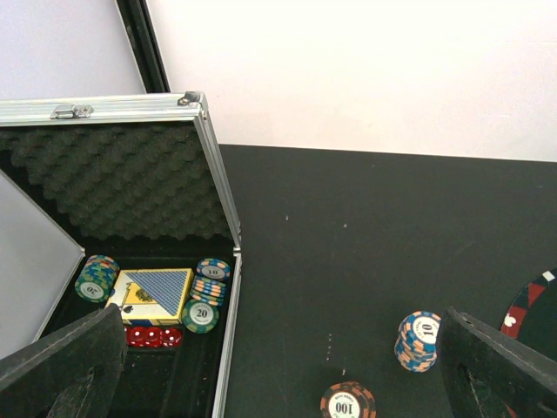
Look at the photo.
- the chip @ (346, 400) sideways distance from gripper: 2 inches to the right
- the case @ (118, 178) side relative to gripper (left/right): left
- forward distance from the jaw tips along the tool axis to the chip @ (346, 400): 5 inches
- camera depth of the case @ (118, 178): 13 inches
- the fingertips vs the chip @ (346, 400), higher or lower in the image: higher
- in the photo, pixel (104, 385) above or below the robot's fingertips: below
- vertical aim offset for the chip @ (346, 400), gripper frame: 8 inches down
